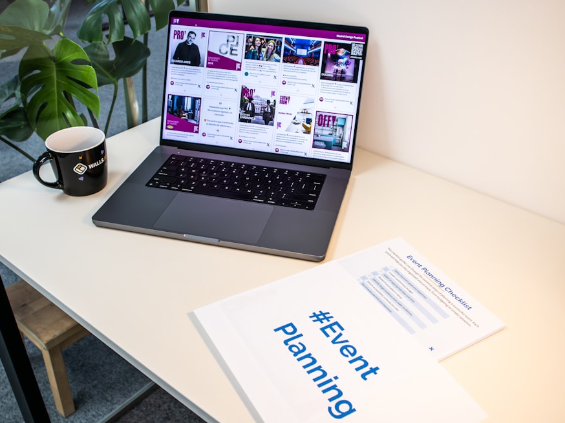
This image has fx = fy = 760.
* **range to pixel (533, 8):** 107.9 cm.
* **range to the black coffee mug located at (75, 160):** 115.9 cm.
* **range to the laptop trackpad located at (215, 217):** 113.5 cm.
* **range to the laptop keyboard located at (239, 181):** 121.1 cm.
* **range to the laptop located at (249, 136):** 126.9 cm.
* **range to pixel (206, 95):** 127.0 cm.
